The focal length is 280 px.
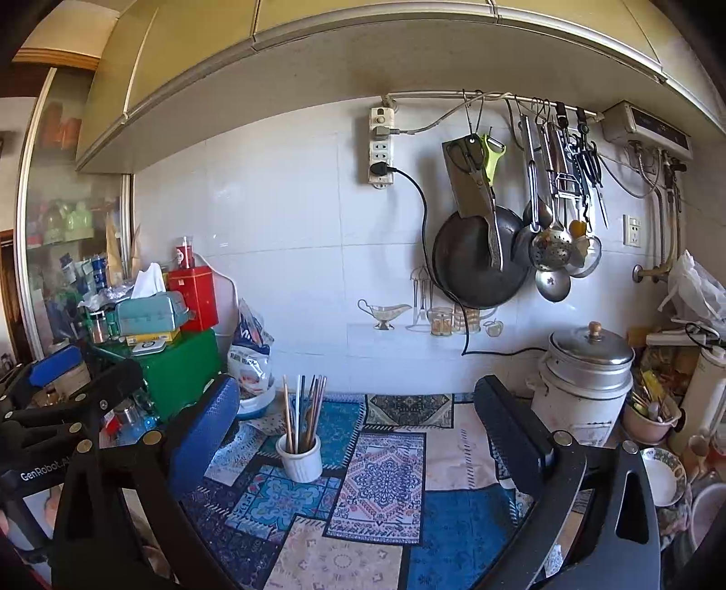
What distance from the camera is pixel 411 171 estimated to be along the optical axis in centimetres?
60.5

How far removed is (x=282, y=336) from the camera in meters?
0.791

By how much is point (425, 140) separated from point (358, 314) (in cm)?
47.2

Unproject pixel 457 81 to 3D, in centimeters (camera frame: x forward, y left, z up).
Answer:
(43.1, -21.8, 46.6)

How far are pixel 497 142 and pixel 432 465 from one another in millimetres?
728

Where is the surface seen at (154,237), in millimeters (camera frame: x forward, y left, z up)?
(833, 751, 234)

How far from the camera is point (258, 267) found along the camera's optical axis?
0.757m

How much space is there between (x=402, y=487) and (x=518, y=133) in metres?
0.853

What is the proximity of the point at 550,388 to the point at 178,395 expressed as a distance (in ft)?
2.995

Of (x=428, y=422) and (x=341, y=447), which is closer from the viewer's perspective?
(x=341, y=447)

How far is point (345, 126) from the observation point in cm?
61.1

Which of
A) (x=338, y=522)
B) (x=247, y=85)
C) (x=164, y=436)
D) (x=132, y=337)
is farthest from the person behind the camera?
(x=132, y=337)

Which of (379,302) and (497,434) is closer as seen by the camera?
(497,434)

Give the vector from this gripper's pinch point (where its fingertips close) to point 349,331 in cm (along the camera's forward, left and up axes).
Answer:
(61.0, 1.7, -4.6)

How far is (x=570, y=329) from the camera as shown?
0.522 metres

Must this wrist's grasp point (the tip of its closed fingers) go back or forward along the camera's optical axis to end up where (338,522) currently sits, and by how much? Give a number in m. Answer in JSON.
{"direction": "forward", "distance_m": 0.277}

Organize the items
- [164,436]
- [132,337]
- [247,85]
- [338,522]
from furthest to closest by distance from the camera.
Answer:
[132,337] > [247,85] > [338,522] > [164,436]

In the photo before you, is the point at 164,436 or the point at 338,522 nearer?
the point at 164,436

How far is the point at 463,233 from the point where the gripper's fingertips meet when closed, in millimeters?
500

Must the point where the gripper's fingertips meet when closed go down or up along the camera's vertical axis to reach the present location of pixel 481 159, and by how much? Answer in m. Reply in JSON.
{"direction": "up", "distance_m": 0.328}

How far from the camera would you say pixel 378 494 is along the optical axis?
0.471 m

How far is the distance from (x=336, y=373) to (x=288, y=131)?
0.687 metres

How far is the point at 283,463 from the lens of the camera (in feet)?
1.646

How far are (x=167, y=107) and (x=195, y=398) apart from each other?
0.773m

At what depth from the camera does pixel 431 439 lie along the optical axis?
0.629m

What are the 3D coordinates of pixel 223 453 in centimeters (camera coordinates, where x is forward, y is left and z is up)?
(57.9, 33.3, -38.9)

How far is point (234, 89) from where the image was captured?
1.460 feet
